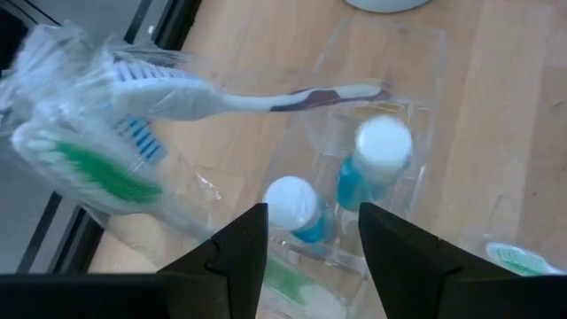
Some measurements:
If each half of the frame held a separate inventory, which half's inventory, left or right, would contain the toothbrush at 523,261? -> right
Mirror the photo across its vertical centre line. From the toothbrush at 523,261, which way is the small blue bottle at 373,167 now, right or left? -> right
With a dark bar growing down from the image's top, would the small blue bottle at 373,167 stay uncovered longer than the toothbrush at 523,261? -> no
If this picture were rotated 90 degrees clockwise, which of the small blue bottle at 373,167 or the toothbrush at 523,261 would be further left? -> the toothbrush
